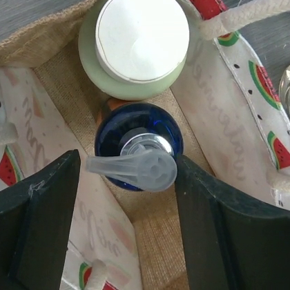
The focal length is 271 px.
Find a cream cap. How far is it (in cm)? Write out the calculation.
Pixel: (142, 32)
Opposite edges: (96, 34), (188, 34)
Size in pixels = 188 - 96 = 92 px
Physical size ≈ 4.6 cm
Depth = focal length · physical size / size in pixels = 271 · 4.6 / 92 = 13.5 cm
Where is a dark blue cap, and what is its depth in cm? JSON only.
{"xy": [110, 131], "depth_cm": 15.4}
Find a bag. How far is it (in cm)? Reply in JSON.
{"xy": [12, 43], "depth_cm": 13.6}
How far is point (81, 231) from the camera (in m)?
0.20
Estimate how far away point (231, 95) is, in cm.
18.7
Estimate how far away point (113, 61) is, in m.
0.13
